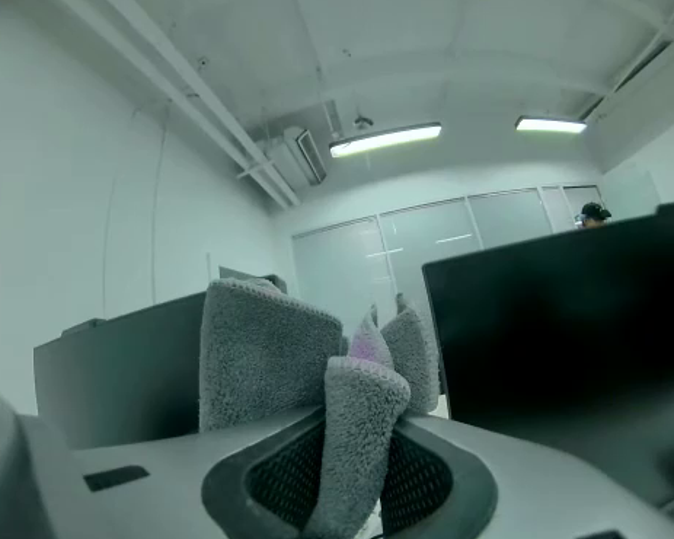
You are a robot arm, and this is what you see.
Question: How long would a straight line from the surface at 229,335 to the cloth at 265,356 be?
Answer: 0.02 meters

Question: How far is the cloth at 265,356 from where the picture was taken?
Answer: 0.09 meters

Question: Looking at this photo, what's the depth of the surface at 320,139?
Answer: 2.90 meters

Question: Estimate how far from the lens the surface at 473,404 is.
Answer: 0.11 meters

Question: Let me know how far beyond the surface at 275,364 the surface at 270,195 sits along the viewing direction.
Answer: 3.08 meters

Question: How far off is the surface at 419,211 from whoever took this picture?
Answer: 2.69 meters

